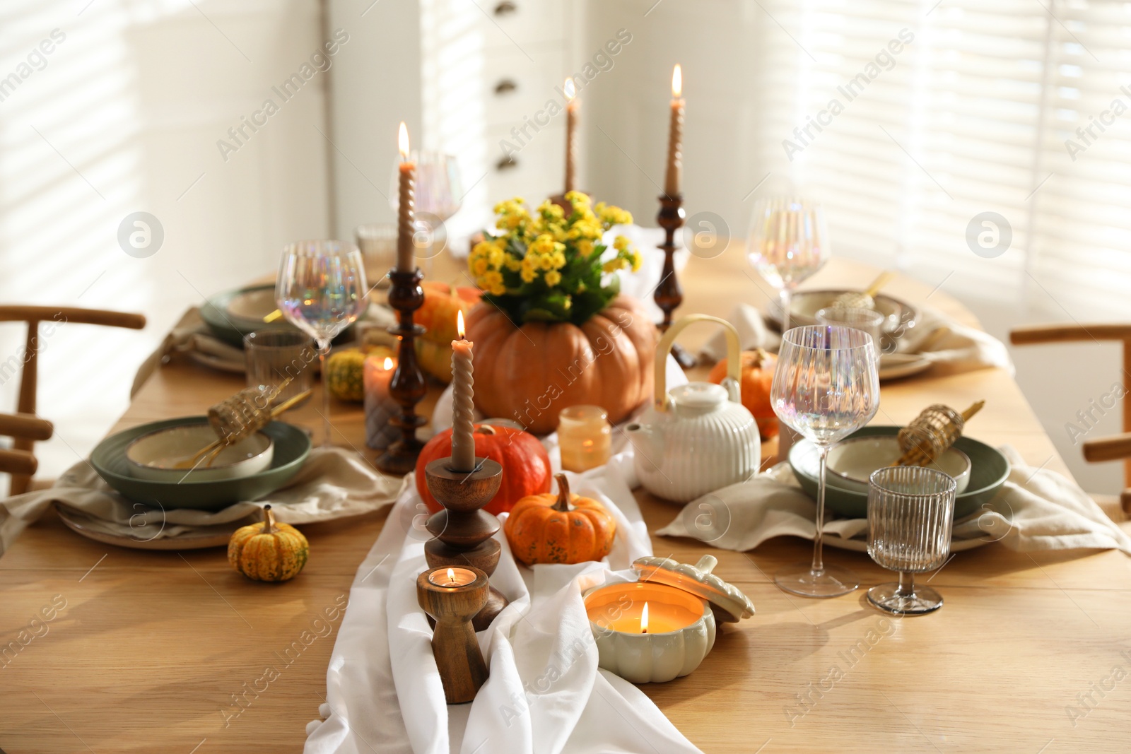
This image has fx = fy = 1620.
Could you tell me whether the glass goblet located at x=825, y=420 would fit into a gap 0.14 m wide?
(A) No
(B) Yes
B
What's the range from the camera to the wooden candlestick holder located at x=406, y=375?
(A) 3.62 m
(B) 1.72 m
B
Could you estimate how far the beige linen napkin located at x=914, y=340 is from the camera?
(A) 0.51 m
(B) 1.01 m
(C) 4.04 m
(D) 2.02 m
D
